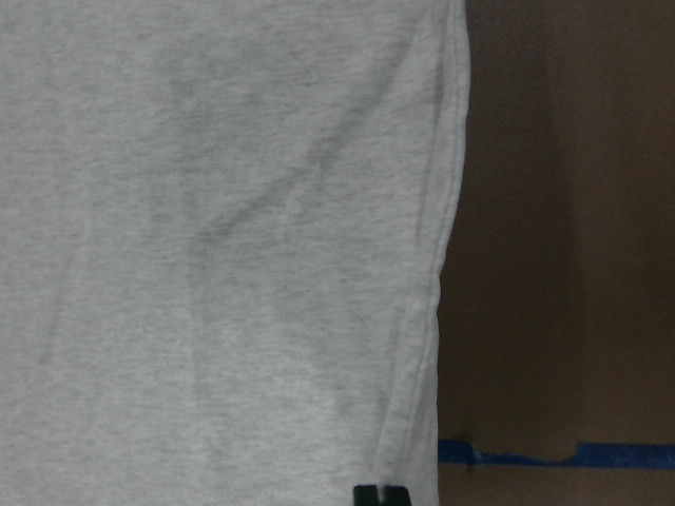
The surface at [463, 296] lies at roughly 8.0 inches from the camera.
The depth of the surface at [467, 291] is 8.0 inches.
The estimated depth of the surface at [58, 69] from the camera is 8.9 inches.
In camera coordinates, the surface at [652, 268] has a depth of 7.6 inches.
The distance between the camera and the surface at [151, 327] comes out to 8.6 inches.
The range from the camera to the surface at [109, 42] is 8.8 inches.
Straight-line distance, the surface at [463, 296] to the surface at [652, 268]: 2.9 inches.
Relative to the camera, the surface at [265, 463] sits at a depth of 8.3 inches.
